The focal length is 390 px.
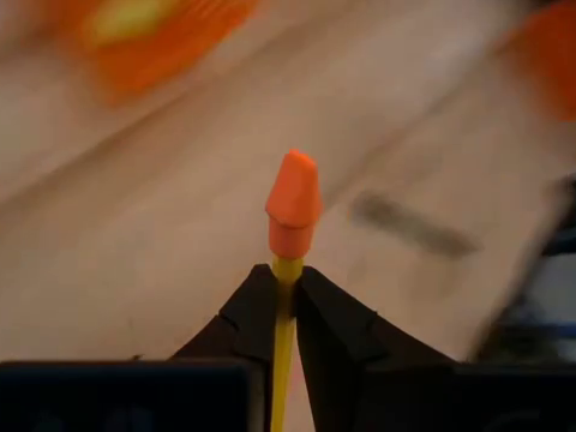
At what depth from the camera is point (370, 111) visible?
0.428 meters

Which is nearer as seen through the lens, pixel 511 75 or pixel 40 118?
pixel 40 118

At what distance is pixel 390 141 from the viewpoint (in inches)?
17.18

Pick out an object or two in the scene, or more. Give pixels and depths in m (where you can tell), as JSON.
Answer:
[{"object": "orange cap", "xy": [293, 204], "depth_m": 0.088}, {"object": "yellow pencil", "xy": [283, 349]}]

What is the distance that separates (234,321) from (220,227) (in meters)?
0.232

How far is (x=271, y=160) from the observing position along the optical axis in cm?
34.0

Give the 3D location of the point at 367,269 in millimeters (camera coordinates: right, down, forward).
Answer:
(75, 51, 378)

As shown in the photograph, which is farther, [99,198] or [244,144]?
[244,144]

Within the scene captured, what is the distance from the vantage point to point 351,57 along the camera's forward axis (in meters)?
0.429

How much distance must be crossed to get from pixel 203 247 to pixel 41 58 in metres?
0.171

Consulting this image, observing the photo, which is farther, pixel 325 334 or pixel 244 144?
pixel 244 144

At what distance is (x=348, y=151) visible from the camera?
15.59 inches

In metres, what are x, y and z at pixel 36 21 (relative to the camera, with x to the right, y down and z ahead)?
(-0.172, -0.133, 0.249)

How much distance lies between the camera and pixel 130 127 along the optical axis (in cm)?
27.2

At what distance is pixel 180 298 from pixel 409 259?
0.814 feet

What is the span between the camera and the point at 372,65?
0.447 m

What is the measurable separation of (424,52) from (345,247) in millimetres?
303

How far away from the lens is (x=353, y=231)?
37.7 cm
